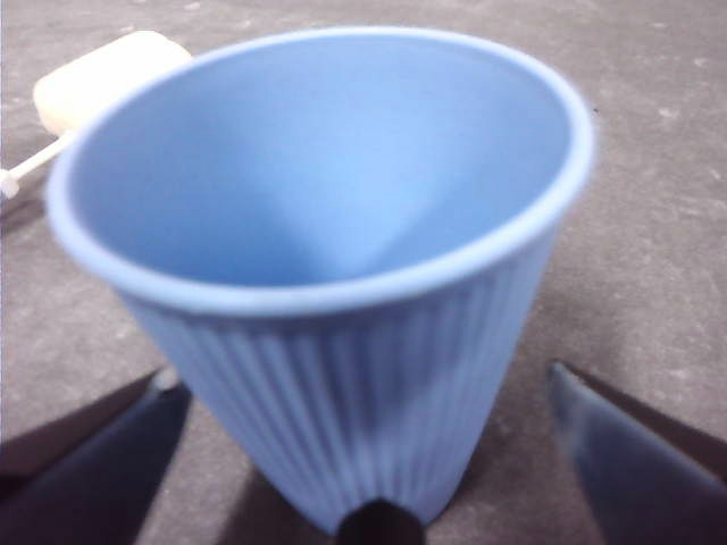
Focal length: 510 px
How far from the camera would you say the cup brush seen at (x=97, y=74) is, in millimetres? Looks like 263 mm.
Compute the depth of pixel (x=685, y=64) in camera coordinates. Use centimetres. Approximately 35.0 cm.
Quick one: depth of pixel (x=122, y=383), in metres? Pixel (x=122, y=383) sits about 0.178 m away.
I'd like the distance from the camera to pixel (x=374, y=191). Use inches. Pixel (x=374, y=191) sits about 5.0 in away.
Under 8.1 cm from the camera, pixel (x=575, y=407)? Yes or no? no
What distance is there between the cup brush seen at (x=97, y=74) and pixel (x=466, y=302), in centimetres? 27.2 cm
